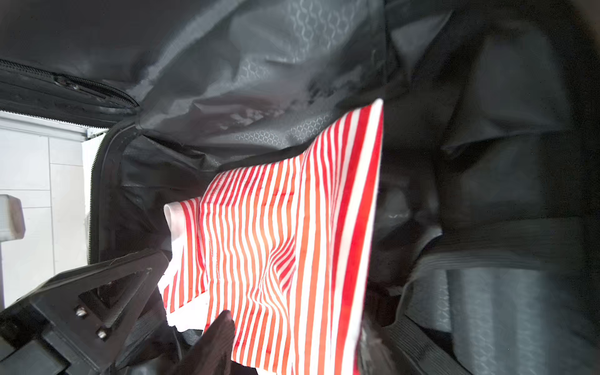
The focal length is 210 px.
Determine the left-right offset of the striped fabric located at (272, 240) from the fingertips. (in millimeters) Roughly is fine.
left: 12 mm
If the end effector travels 40 mm straight along where it's pointed, does it stop short of the striped fabric?
yes
